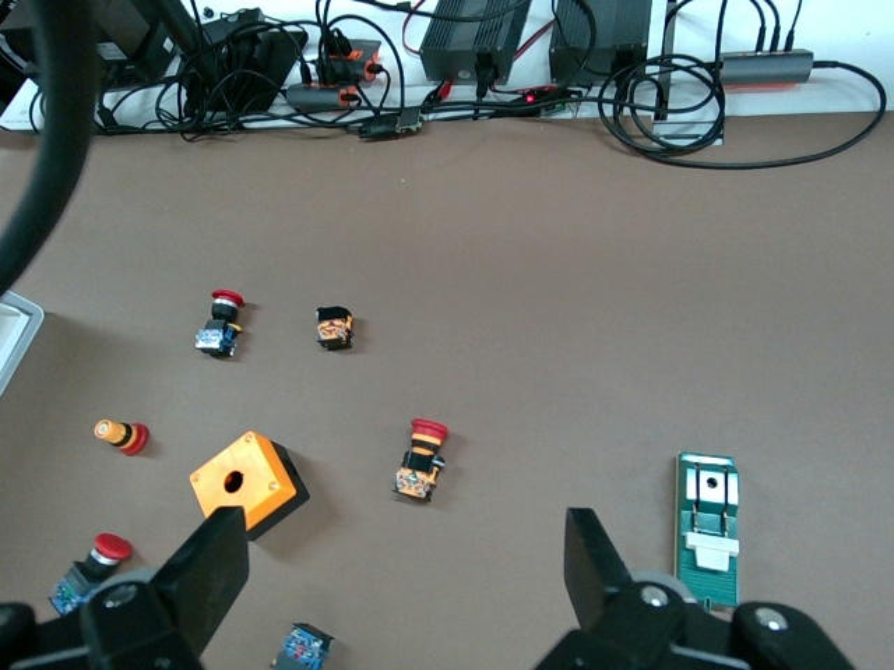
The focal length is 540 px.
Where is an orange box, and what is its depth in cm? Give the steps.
Position in the image: (253, 475)
Edge pixels: (222, 452), (275, 522)
Size in pixels = √((275 − 222)² + (522 − 452)²) = 88 px
Physical size ≈ 8.8 cm
Depth = focal length × physical size ÷ size in pixels = 540 × 8.8 ÷ 88 = 54.0 cm
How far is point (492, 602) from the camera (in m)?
0.484
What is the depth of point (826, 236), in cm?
54.9
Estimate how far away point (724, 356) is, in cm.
52.4
